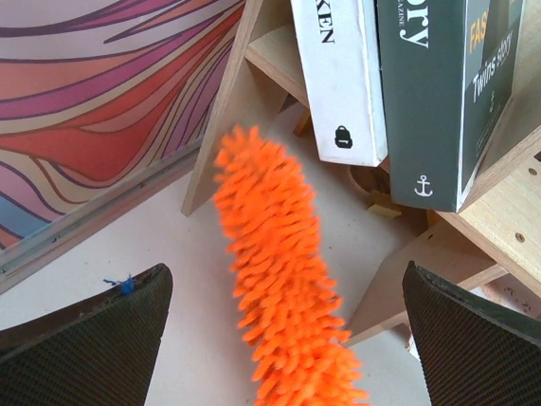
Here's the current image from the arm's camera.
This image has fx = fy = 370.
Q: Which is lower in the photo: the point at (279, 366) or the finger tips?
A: In the photo, the point at (279, 366) appears lower than the finger tips.
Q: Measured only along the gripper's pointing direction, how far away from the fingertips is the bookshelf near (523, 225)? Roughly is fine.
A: About 10 centimetres, forward only.
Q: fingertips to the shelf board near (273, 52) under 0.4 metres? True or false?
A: true
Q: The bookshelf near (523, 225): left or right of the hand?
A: Hmm, right.
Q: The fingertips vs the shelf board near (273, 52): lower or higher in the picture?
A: The fingertips are lower in the picture.
